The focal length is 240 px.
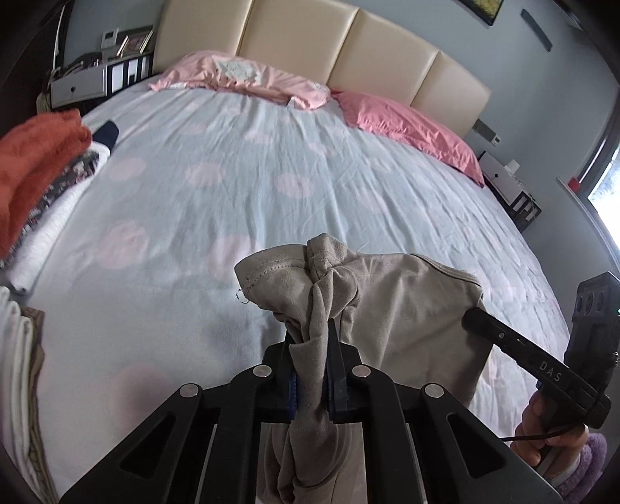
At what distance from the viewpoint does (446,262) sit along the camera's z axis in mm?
389

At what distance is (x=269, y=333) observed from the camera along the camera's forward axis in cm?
21.9

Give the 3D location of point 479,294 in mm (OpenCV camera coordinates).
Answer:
(152, 29, 173)

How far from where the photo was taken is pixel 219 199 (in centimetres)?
31.2

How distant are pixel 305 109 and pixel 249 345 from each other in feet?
2.500

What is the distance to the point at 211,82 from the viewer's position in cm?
62.0

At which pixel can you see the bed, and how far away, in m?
(240, 163), 0.382 m

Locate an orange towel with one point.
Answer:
[35,163]

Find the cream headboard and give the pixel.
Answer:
[349, 50]

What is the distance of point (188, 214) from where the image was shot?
27.9 centimetres

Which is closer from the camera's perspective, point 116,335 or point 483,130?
point 116,335

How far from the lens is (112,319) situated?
0.167m

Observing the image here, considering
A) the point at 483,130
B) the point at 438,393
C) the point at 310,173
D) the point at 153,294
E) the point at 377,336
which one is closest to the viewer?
the point at 438,393

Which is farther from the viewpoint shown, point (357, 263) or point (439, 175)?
point (439, 175)

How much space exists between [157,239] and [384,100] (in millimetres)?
987

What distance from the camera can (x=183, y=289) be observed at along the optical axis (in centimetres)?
21.6

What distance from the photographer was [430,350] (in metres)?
0.154

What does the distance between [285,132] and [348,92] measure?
61.5 centimetres

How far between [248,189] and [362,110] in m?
0.669

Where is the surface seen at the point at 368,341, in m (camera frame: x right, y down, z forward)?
(0.034, 0.047, 0.132)
